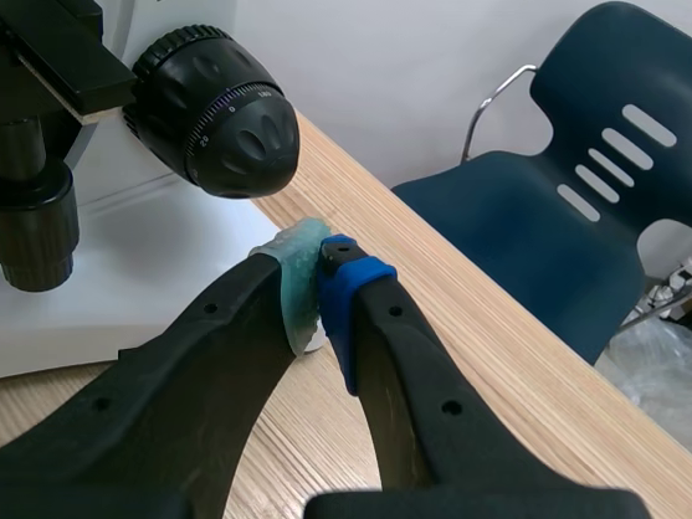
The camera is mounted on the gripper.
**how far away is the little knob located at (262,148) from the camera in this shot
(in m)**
Looks like 0.173 metres.

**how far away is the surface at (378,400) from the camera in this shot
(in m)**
Looks like 0.089 metres.

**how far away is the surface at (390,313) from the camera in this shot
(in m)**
Looks like 0.093 metres.

